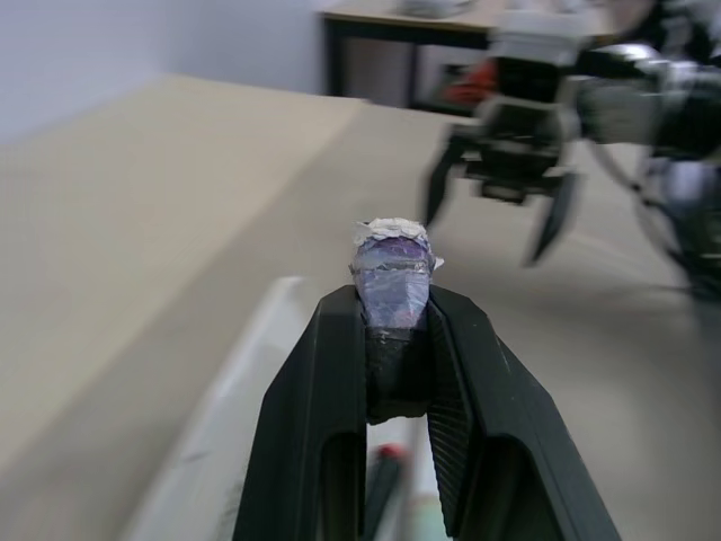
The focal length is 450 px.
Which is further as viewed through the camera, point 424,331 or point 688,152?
point 688,152

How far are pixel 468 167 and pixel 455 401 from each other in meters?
0.282

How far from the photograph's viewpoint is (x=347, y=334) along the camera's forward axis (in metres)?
0.071

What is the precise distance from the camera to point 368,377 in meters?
0.078

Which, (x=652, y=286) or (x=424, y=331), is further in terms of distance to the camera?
(x=652, y=286)

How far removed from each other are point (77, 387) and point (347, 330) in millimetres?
288

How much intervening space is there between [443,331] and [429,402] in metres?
0.014

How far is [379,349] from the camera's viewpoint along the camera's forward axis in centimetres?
8.0

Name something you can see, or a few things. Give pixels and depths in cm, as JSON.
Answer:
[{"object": "dark marker", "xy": [392, 287], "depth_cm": 8.6}]

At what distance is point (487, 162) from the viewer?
1.029 feet

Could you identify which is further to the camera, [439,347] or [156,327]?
[156,327]

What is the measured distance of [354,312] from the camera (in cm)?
7.7

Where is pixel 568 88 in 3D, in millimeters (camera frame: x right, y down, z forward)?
(133, -117, 275)

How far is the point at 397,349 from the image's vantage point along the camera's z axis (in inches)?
3.14

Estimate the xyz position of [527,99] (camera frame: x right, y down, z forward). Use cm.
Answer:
(10.7, -11.1, 27.8)

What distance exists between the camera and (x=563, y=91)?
273mm

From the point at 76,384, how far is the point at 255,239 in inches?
7.53

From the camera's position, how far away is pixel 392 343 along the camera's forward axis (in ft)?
0.263
